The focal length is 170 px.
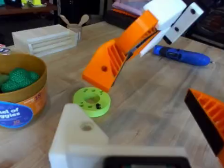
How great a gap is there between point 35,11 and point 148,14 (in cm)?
147.1

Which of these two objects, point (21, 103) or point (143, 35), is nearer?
point (143, 35)

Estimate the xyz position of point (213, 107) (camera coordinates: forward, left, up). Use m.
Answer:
(0.143, -0.084, -0.020)

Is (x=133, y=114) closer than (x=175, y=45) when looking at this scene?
Yes

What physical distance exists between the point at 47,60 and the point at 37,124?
0.266 metres

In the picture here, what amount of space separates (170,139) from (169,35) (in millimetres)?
209

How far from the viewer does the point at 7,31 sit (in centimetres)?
247.7

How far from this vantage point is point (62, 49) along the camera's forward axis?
615mm

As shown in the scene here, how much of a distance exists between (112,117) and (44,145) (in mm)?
149

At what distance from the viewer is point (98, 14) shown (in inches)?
101.07

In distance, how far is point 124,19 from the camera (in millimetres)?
857

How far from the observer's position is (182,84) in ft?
1.741

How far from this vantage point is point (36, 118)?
1.146 feet

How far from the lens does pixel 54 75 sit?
1.587 ft

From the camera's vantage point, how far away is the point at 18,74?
0.289 m

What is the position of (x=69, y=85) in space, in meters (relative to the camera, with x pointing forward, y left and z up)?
(0.457, 0.116, -0.003)

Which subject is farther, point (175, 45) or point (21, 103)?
point (175, 45)
